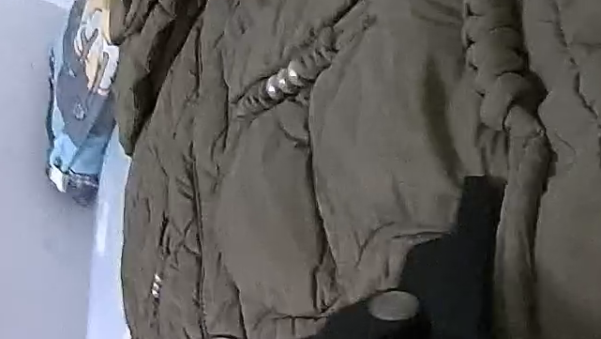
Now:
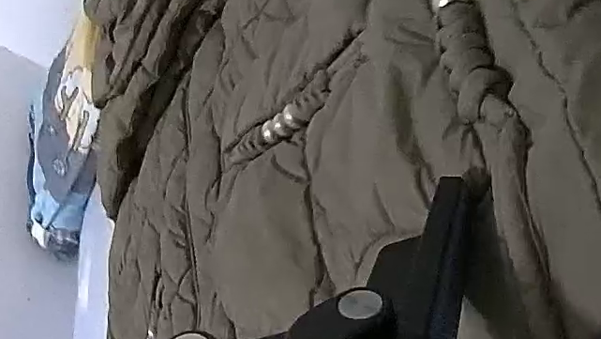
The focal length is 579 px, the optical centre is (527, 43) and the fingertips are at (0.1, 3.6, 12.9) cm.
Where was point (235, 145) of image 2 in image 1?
[242, 97]
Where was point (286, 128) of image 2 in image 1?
[290, 85]
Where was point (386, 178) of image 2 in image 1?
[400, 162]
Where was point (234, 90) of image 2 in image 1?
[243, 37]
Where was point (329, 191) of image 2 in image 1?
[332, 162]
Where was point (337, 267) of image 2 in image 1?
[340, 246]
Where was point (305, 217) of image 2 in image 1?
[307, 187]
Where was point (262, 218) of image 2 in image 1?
[266, 180]
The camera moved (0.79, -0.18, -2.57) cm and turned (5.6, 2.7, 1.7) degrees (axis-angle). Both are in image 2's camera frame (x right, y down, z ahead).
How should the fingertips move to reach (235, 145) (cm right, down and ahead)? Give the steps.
Match in image 1: (242, 97)
Lens distortion: too large to triangulate
Depth by eye ≈ 26.3 cm
Right of the camera ≈ -14.8 cm
Down from the camera ≈ 5.1 cm
From the fingertips = (right, down, depth) - fingertips = (-14.8, 5.1, 26.3) - (0.1, 3.6, 12.9) = (-14.9, 1.5, 13.4) cm
Between the fingers? no
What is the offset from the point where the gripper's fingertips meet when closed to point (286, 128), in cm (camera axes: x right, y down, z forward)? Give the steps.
Match in image 1: (290, 85)
Lens distortion: too large to triangulate
Depth by eye ≈ 23.0 cm
Right of the camera ≈ -10.3 cm
Down from the camera ≈ 3.6 cm
From the fingertips = (right, down, depth) - fingertips = (-10.3, 3.6, 23.0) - (0.1, 3.6, 12.9) = (-10.4, 0.0, 10.1) cm
Between the fingers? no
